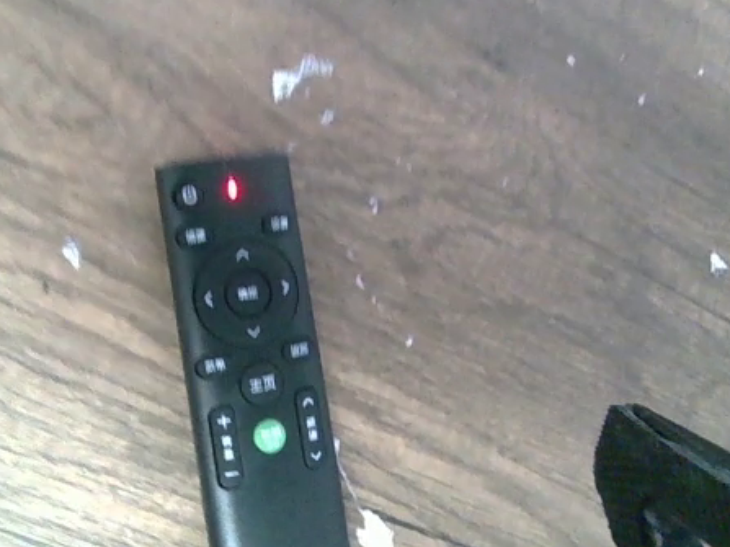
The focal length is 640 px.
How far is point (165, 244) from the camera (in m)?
0.18
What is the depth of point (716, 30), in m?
0.26
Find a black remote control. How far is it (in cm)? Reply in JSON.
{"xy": [275, 508], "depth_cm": 17.5}
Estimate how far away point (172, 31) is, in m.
0.20
